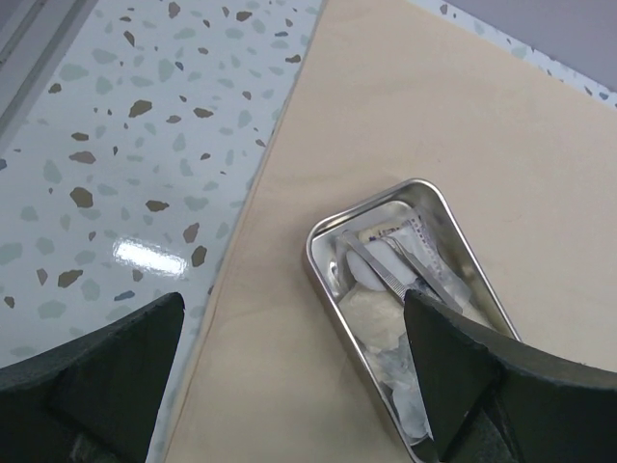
hmm, the cloth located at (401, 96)... left of my hand or right?
right

Would a 48 cm advance of the TCP along its approach vector fall short of the small steel tray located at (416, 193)?
no

14 cm forward along the gripper axis — would that still leave it short of the cloth?
yes

If you want to line up with the small steel tray, is it a left or a right move?
right

